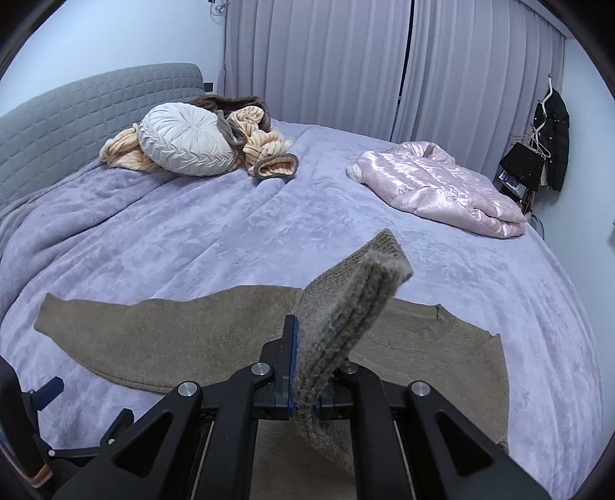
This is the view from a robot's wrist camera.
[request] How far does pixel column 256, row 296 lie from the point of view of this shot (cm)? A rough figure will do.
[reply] 31
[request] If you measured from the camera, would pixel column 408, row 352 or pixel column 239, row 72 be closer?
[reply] pixel column 408, row 352
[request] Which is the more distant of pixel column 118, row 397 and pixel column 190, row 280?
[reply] pixel column 190, row 280
